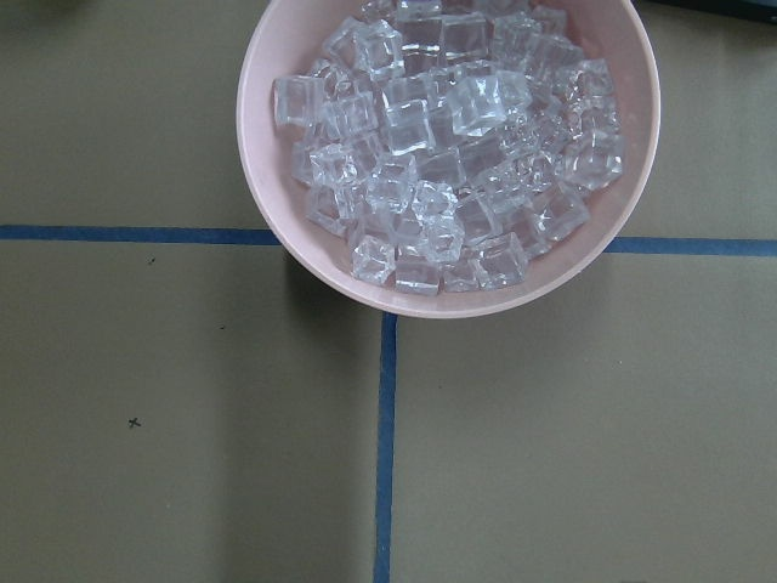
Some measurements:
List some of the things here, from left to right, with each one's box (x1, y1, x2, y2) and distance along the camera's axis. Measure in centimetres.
- pink bowl: [237, 0, 660, 318]; 29.7 cm
- clear plastic cube: [274, 75, 324, 128]; 31.0 cm
- clear plastic cube: [310, 143, 369, 188]; 31.2 cm
- clear plastic cube: [323, 92, 379, 140]; 31.1 cm
- clear plastic cube: [323, 17, 365, 69]; 31.8 cm
- clear plastic cube: [352, 236, 396, 285]; 30.9 cm
- clear plastic cube: [355, 21, 405, 81]; 30.9 cm
- clear plastic cube: [367, 154, 418, 213]; 30.3 cm
- clear plastic cube: [384, 100, 435, 155]; 30.0 cm
- clear plastic cube: [396, 245, 441, 296]; 30.8 cm
- clear plastic cube: [412, 180, 458, 222]; 30.2 cm
- clear plastic cube: [416, 147, 466, 188]; 30.1 cm
- clear plastic cube: [420, 215, 464, 264]; 30.4 cm
- clear plastic cube: [441, 13, 489, 64]; 30.5 cm
- clear plastic cube: [448, 75, 506, 137]; 29.7 cm
- clear plastic cube: [455, 191, 501, 245]; 30.4 cm
- clear plastic cube: [472, 232, 528, 290]; 30.4 cm
- clear plastic cube: [532, 186, 590, 242]; 30.2 cm
- clear plastic cube: [560, 130, 624, 191]; 29.5 cm

